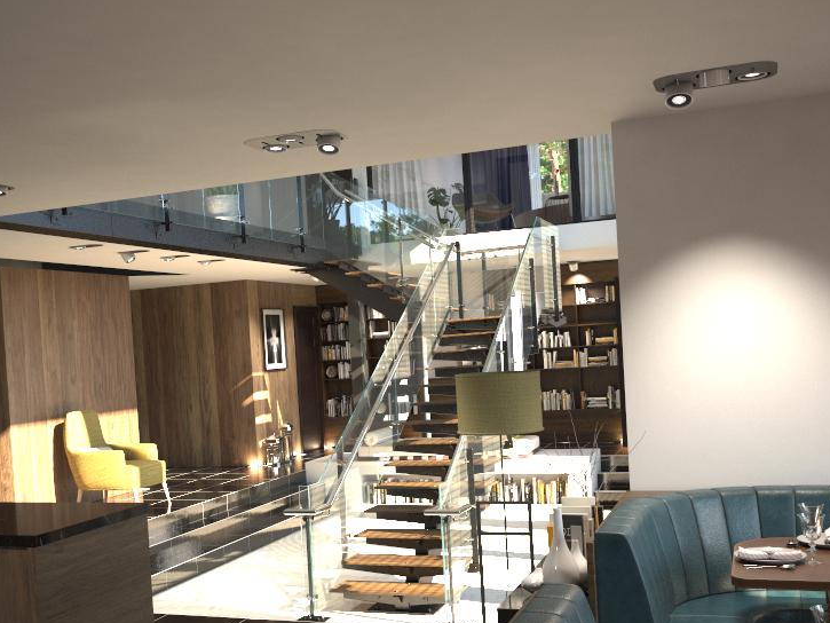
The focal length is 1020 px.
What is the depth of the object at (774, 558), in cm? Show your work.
Opposite edges: (733, 556), (806, 558)
Physical span: about 29.0 cm
Span in pixels = sqrt((806 - 733)^2 + (558 - 556)^2) = 73 px
Depth = focal length * physical span / span in pixels = 1020 * 29.0 / 73 = 405.2 cm
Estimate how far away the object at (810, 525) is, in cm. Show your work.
Opposite edges: (805, 503), (811, 555)
Physical span: about 21.7 cm
Span in pixels = sqrt((811 - 805)^2 + (555 - 503)^2) = 52 px
Depth = focal length * physical span / span in pixels = 1020 * 21.7 / 52 = 425.7 cm
